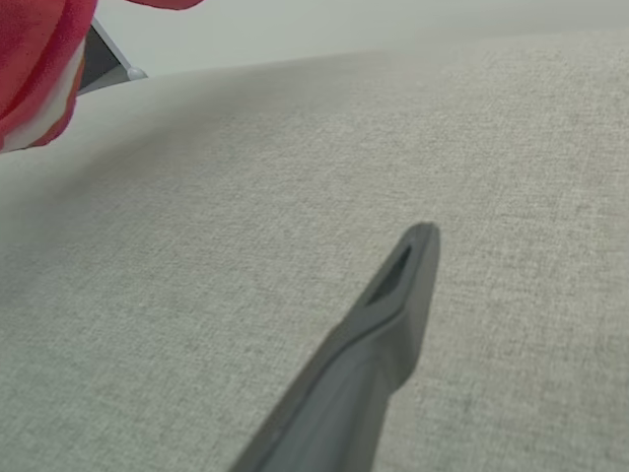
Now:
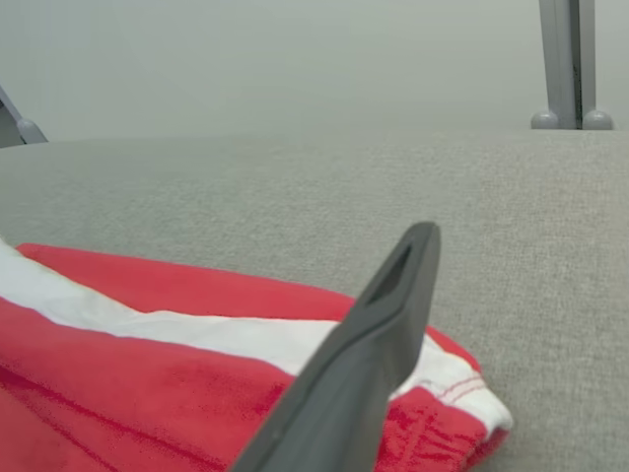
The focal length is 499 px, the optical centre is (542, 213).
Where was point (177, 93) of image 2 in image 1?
[269, 29]
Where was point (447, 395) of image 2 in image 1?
out of view
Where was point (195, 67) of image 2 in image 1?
out of view
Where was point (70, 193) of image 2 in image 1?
[172, 116]
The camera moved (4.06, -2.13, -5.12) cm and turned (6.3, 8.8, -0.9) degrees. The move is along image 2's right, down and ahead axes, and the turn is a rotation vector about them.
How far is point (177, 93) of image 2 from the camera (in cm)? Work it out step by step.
Match in image 1: (269, 29)
Lens distortion: too large to triangulate
Depth by eye ≈ 74.0 cm
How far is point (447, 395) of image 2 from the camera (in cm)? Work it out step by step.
Match in image 1: out of view, so can't triangulate
Depth by eye ≈ 13.9 cm
